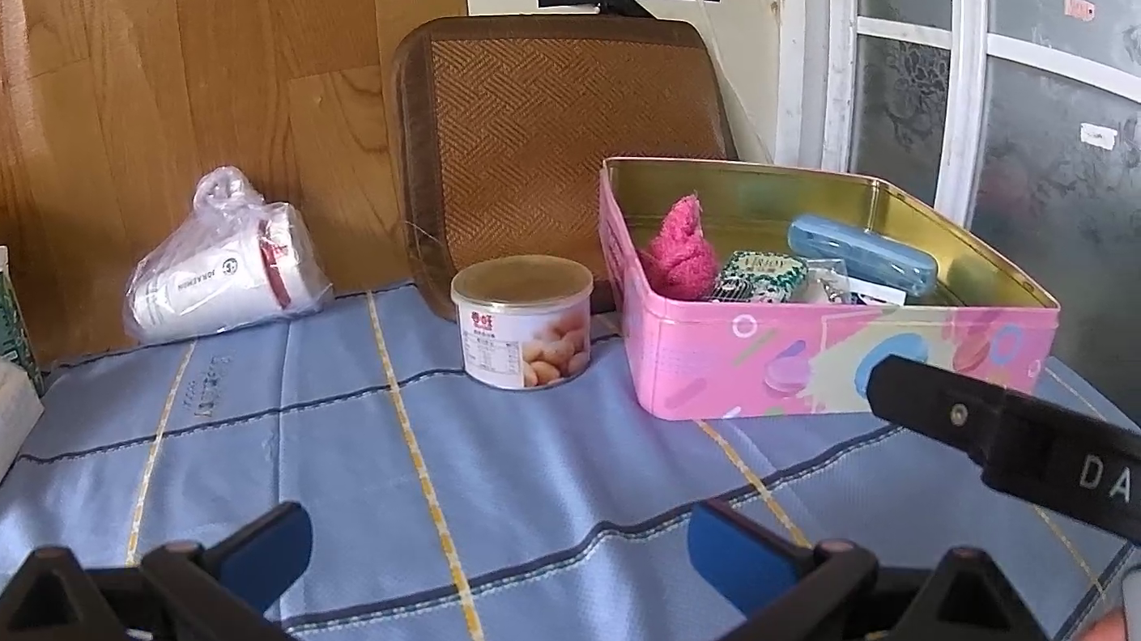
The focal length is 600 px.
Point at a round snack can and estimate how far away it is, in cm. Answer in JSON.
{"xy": [522, 325], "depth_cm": 32.5}
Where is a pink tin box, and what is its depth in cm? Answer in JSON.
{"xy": [818, 370], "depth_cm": 28.8}
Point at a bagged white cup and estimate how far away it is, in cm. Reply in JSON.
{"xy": [227, 273], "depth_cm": 41.5}
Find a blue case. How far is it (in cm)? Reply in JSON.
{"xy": [862, 256], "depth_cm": 43.0}
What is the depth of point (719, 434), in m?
0.298
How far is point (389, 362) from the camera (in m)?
0.384
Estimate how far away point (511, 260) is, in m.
0.383
